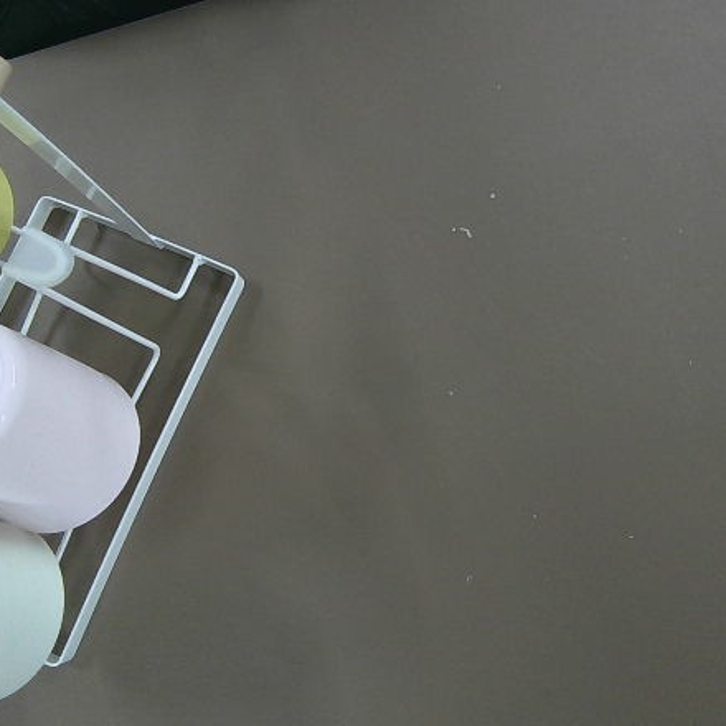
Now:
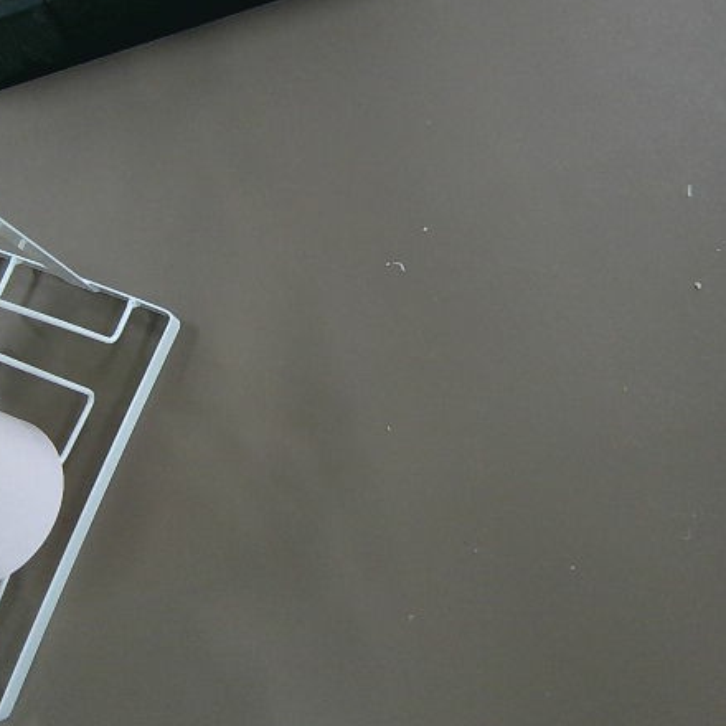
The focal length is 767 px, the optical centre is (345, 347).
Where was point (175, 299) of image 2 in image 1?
[241, 258]
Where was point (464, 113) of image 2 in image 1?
[535, 78]
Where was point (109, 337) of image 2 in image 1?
[175, 293]
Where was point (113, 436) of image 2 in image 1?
[176, 391]
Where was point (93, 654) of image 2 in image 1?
[155, 601]
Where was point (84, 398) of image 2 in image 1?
[150, 352]
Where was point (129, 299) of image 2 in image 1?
[195, 256]
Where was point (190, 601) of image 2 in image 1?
[251, 554]
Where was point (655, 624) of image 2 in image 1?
[711, 595]
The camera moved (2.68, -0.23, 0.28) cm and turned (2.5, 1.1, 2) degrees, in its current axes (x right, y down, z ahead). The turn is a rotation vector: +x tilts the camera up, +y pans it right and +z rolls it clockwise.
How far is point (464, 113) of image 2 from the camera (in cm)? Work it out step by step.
Match in image 1: (535, 78)
Lens distortion: small
With the camera's turn undone = (535, 78) rotated by (-2.5, -1.1, -2) degrees = (508, 110)
Disparity in x = 508 - 464 = 44 px
Pixels from centre = 508 - 345 = 163 px
Depth = (focal length · move right - pixels from centre · move ahead) / disparity = (767 · 2.68 - 163 · 0.28) / 44 = (2055.56 - 45.64) / 44 = 2009.92 / 44 = 45.7 cm
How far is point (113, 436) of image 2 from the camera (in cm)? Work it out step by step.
Match in image 1: (176, 391)
Lens distortion: small
With the camera's turn undone = (176, 391) rotated by (-2.5, -1.1, -2) degrees = (162, 431)
Disparity in x = 162 - 113 = 49 px
Pixels from centre = 162 - 345 = -183 px
Depth = (focal length · move right - pixels from centre · move ahead) / disparity = (767 · 2.68 - (-183) · 0.28) / 49 = (2055.56 - (-51.24)) / 49 = 2106.8 / 49 = 43.0 cm
